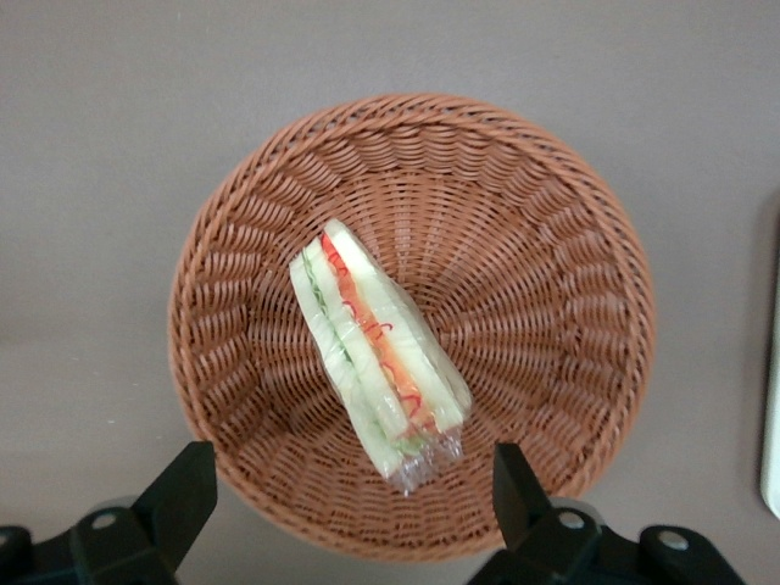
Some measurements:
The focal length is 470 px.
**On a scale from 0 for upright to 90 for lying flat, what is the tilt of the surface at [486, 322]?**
around 88 deg

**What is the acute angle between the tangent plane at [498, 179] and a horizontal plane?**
around 61 deg

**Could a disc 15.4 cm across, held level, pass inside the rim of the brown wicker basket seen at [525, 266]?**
yep

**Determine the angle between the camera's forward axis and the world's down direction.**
around 10 deg

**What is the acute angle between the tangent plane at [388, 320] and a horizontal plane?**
around 43 deg

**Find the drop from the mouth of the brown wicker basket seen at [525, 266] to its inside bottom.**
around 4.6 cm

